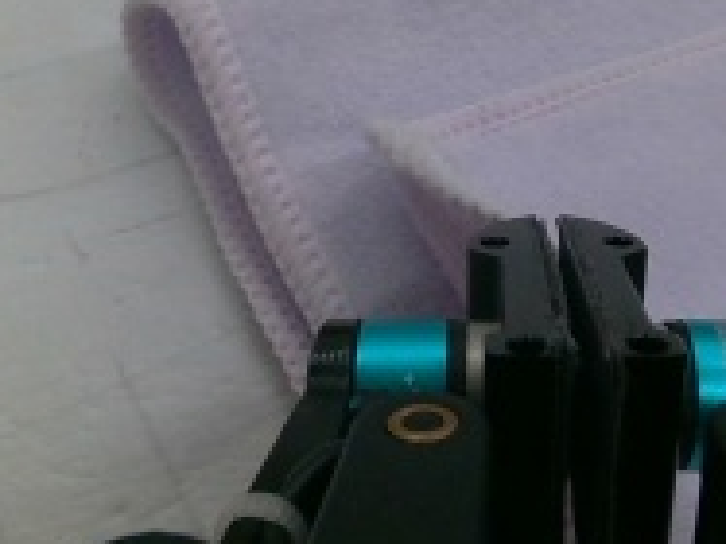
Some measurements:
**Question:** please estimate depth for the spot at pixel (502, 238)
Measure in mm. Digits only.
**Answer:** 97

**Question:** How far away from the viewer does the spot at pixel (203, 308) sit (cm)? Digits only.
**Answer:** 12

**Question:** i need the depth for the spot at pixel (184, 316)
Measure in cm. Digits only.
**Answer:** 12

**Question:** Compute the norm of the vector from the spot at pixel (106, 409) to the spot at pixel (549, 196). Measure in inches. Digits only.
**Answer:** 3

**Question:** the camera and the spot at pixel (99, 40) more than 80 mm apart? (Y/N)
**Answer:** Y.

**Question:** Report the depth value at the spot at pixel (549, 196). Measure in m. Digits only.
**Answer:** 0.14

